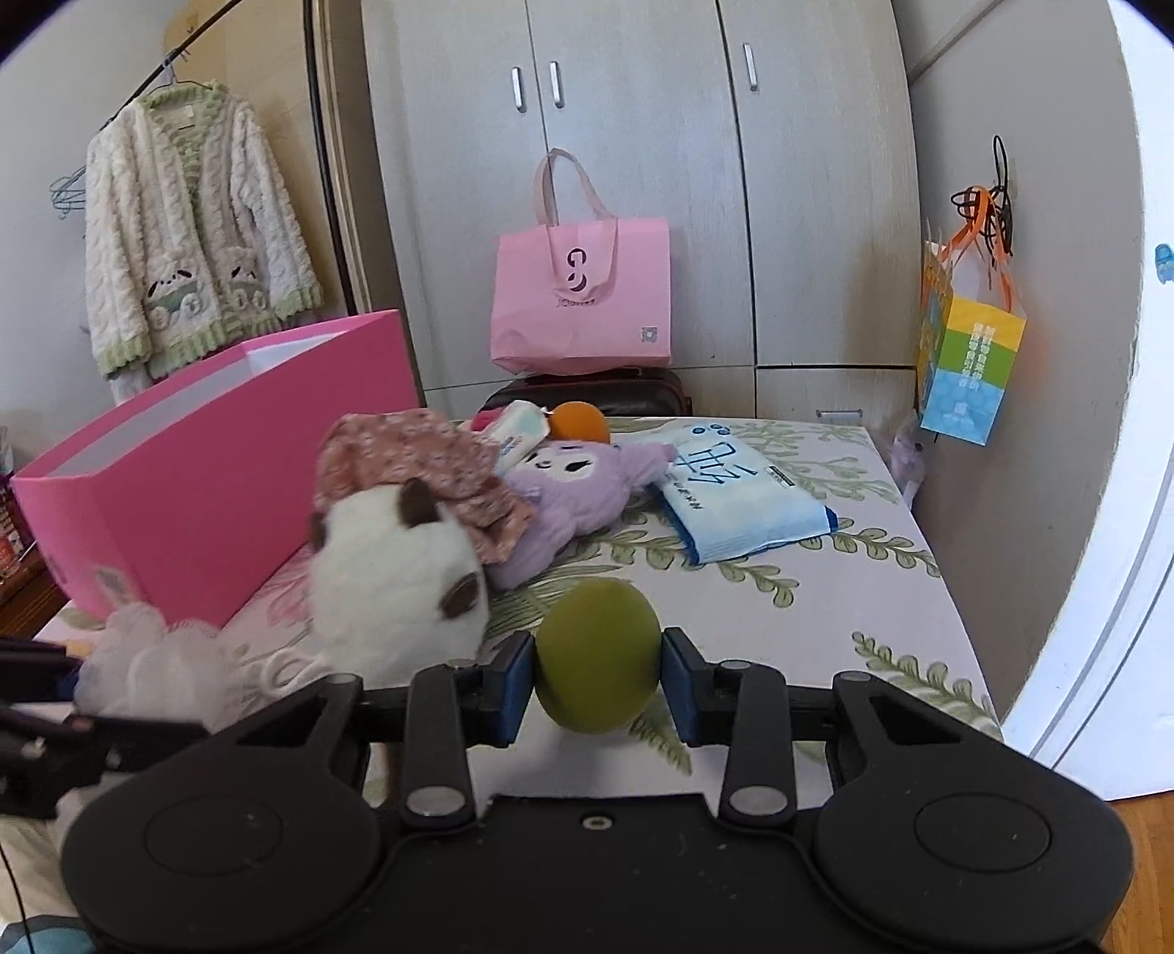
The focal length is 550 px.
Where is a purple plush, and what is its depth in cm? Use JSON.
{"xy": [566, 500], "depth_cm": 25.9}
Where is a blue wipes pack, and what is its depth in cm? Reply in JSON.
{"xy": [742, 492], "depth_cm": 27.5}
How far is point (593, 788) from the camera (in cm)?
15.8
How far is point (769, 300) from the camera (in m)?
0.925
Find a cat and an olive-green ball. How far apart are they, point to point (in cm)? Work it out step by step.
Cat: pixel (397, 580), depth: about 17.5 cm
Olive-green ball: pixel (596, 654), depth: about 12.5 cm
Offset in the image plane: about 6.7 cm
Depth offset = 17.5 - 12.5 = 5.0 cm
Straight-line distance = sqrt(offset in the image plane^2 + depth offset^2) = sqrt(6.7^2 + 5.0^2) = 8.4 cm
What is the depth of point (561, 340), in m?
0.879
